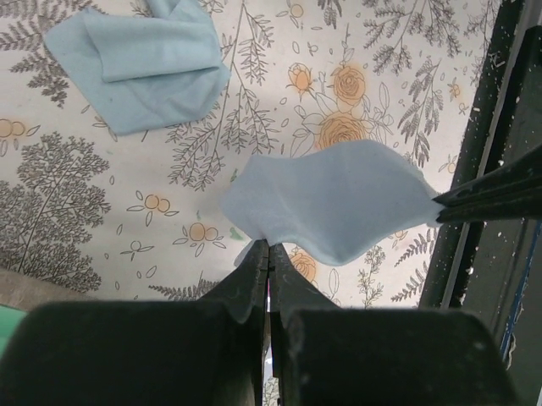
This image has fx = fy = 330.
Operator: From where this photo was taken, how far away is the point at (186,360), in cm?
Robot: The camera is 3.0 centimeters from the point at (186,360).
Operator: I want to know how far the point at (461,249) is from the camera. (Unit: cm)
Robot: That's 29.2 centimeters.
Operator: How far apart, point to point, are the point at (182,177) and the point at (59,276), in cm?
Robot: It's about 10.2 centimeters.
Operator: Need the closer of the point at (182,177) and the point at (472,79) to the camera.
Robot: The point at (182,177), by the look of it.
